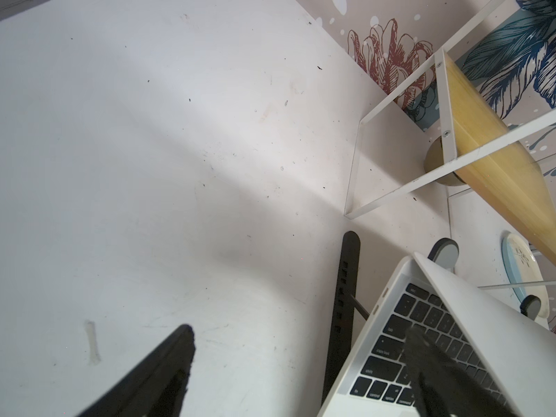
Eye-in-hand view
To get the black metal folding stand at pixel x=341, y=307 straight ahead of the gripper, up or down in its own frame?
Go down.
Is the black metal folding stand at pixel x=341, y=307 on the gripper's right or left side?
My answer: right.
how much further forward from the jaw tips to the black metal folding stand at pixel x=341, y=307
Estimated 5.4 in.
